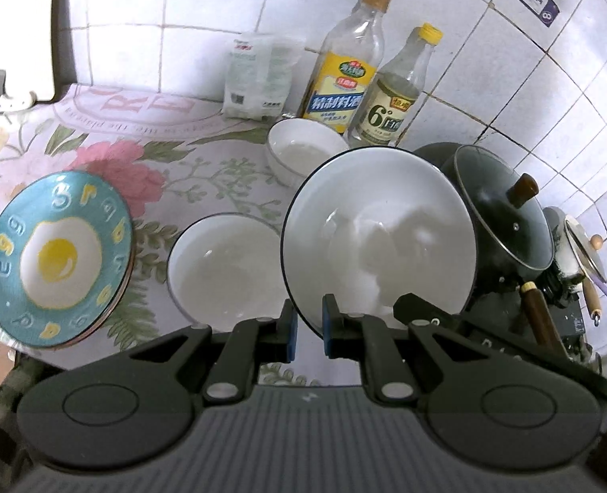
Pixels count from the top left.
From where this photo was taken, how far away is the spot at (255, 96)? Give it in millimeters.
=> 411 mm
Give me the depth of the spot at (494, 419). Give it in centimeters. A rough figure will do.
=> 4 cm
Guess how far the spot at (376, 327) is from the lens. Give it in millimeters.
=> 95 mm
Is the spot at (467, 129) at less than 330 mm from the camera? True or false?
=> false
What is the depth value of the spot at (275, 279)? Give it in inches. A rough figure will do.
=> 13 in
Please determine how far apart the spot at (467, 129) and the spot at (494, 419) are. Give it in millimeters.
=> 596 mm
